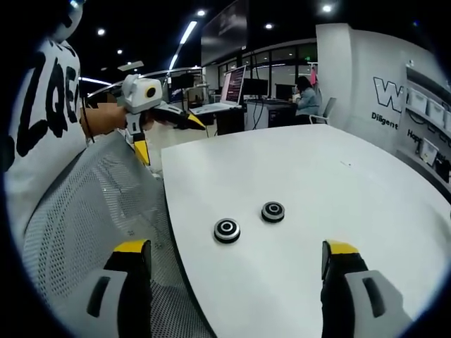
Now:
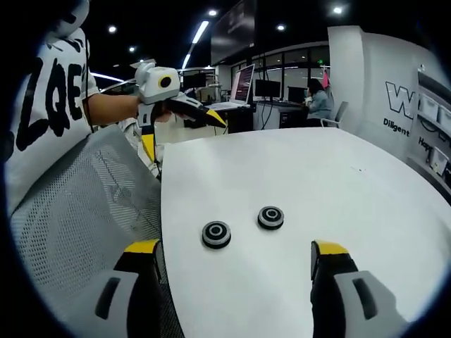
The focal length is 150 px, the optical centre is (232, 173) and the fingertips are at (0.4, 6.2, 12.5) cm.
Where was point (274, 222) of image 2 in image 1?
[276, 215]
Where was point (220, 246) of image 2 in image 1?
[231, 240]
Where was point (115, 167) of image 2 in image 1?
[118, 174]
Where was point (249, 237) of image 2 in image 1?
[255, 231]
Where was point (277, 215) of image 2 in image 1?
[278, 209]
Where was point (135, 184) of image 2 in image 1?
[138, 190]
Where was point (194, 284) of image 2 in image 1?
[212, 277]
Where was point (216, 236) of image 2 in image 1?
[227, 231]
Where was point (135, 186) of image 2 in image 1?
[139, 192]
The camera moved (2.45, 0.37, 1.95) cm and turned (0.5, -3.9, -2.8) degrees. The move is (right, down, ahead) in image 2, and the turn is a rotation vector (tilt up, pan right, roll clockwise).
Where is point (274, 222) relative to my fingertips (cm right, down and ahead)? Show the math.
In image 1: (276, 215)
Lens distortion: too large to triangulate
Depth ≈ 21.7 cm
Right of the camera ≈ 6.6 cm
Down from the camera ≈ 7.6 cm
Offset = (right, down, depth) - fingertips = (6.6, 7.6, 21.7) - (0.4, 6.2, 12.5) = (6.2, 1.4, 9.2) cm
Between the fingers? no
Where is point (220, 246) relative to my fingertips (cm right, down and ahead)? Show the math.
In image 1: (231, 240)
Lens distortion: too large to triangulate
Depth ≈ 19.3 cm
Right of the camera ≈ -1.7 cm
Down from the camera ≈ 10.3 cm
Offset = (right, down, depth) - fingertips = (-1.7, 10.3, 19.3) - (0.4, 6.2, 12.5) = (-2.1, 4.1, 6.8) cm
Between the fingers? no
